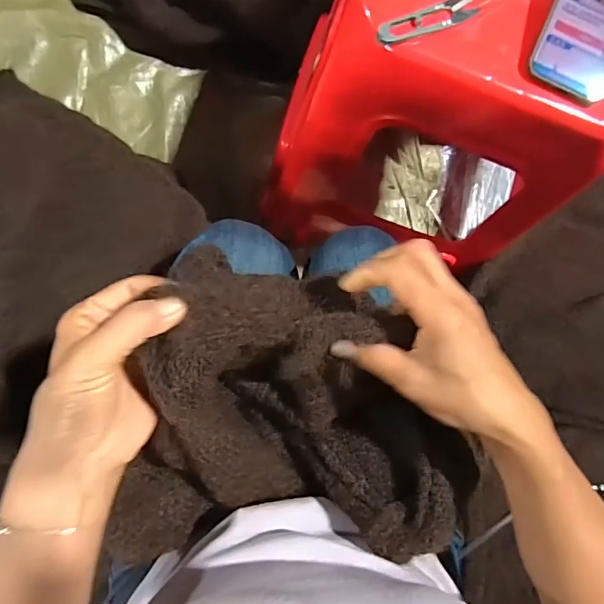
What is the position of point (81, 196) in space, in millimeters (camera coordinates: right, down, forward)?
(-230, -110, 519)

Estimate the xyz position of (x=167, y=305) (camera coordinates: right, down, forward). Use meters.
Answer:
(-0.073, 0.003, 0.265)

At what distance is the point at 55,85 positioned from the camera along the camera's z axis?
889mm

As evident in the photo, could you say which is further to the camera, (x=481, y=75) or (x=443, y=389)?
(x=481, y=75)

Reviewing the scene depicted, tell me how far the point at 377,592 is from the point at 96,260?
0.422 metres

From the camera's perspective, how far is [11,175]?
47.8 centimetres

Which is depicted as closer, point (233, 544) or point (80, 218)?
point (233, 544)

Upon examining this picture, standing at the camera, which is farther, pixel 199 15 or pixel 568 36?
pixel 199 15

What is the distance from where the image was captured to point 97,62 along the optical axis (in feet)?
2.962

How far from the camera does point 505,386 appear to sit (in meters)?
0.285

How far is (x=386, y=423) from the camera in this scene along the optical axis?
1.275ft

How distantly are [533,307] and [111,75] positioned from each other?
84.0cm

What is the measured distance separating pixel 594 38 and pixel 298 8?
1.641 feet

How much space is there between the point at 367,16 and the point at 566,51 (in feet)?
0.576

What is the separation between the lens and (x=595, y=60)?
0.405 m

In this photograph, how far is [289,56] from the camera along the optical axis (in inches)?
32.18

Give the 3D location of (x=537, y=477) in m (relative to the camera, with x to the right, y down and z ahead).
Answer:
(0.148, 0.110, 0.283)

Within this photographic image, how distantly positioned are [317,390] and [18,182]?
0.361m

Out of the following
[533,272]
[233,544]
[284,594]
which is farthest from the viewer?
[533,272]

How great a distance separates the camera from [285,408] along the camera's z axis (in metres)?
0.374

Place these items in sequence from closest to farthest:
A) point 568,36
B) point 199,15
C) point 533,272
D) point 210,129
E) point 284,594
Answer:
point 284,594
point 568,36
point 533,272
point 199,15
point 210,129

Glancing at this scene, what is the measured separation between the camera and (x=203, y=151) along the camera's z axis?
0.933 meters

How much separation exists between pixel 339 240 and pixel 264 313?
0.222 metres
